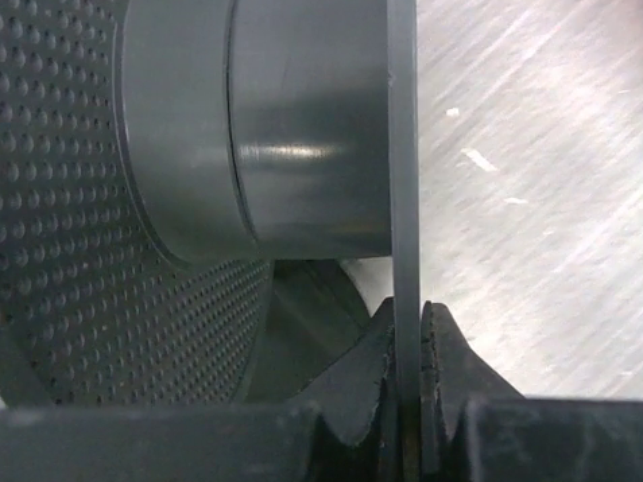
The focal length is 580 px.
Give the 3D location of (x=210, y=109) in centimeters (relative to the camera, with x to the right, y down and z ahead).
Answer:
(-2.5, -3.1, 14.3)

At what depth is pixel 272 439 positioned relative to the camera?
3.4 centimetres

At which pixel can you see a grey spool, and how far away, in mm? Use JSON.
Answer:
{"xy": [267, 120], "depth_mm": 141}

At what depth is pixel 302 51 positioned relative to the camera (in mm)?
139

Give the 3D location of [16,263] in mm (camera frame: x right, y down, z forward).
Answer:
(-55, 4, 117)

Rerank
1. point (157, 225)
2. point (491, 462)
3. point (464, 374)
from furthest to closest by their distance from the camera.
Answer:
point (157, 225), point (464, 374), point (491, 462)

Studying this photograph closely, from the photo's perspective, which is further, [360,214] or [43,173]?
[360,214]

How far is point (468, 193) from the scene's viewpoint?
0.877 ft

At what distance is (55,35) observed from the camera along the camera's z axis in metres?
0.13

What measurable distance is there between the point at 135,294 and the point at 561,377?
0.21 meters

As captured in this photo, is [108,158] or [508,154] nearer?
[108,158]

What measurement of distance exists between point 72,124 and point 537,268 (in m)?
0.21

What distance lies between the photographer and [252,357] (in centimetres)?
21.8

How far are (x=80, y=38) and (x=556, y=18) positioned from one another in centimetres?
20.4

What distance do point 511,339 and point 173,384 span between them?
172 mm

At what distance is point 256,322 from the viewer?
222mm

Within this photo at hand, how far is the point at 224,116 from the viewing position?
0.14 metres

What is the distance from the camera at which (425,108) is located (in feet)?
0.86
